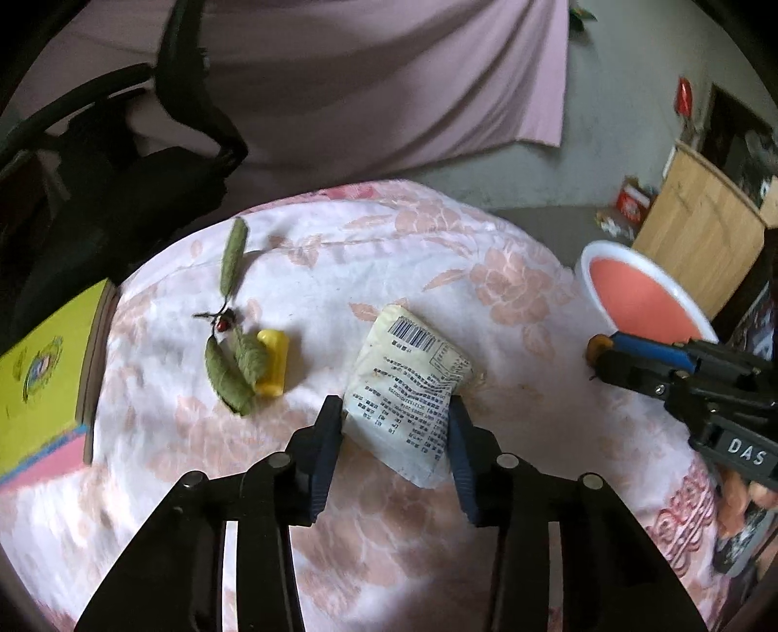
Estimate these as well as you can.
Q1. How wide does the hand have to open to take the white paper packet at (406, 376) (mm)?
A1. Around 40 millimetres.

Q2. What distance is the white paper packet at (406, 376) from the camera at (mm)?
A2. Around 118 millimetres.

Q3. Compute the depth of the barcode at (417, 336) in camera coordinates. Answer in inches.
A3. Around 5.1 inches.

